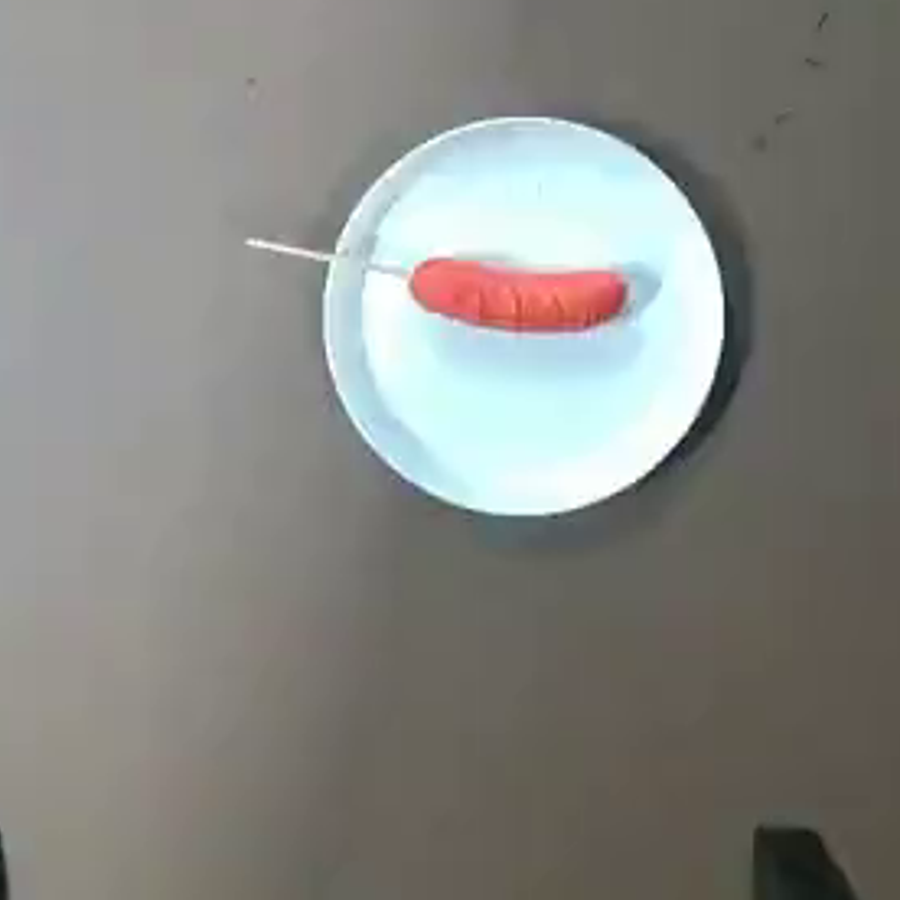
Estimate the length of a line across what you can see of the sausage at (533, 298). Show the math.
Real size: about 9.6 cm
Edges: (411, 289), (623, 306)
Size in pixels = sqrt((623 - 411)^2 + (306 - 289)^2) = 213 px
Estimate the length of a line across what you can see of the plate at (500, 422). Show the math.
Real size: about 18.4 cm
Edges: (523, 119), (523, 513)
Size in pixels = 513 - 119 = 394 px
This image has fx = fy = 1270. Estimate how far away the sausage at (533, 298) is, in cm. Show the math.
Distance from the camera = focal length * real size / size in pixels = 1270 * 9.6 / 213 = 57.2 cm
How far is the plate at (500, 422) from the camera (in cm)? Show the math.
Distance from the camera = focal length * real size / size in pixels = 1270 * 18.4 / 394 = 59.3 cm
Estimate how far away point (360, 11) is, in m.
0.582
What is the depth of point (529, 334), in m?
0.596
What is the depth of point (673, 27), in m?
0.577
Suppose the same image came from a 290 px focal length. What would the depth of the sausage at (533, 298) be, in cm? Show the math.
Distance from the camera = focal length * real size / size in pixels = 290 * 9.6 / 213 = 13.1 cm
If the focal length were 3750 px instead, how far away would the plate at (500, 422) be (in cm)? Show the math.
Distance from the camera = focal length * real size / size in pixels = 3750 * 18.4 / 394 = 175.1 cm
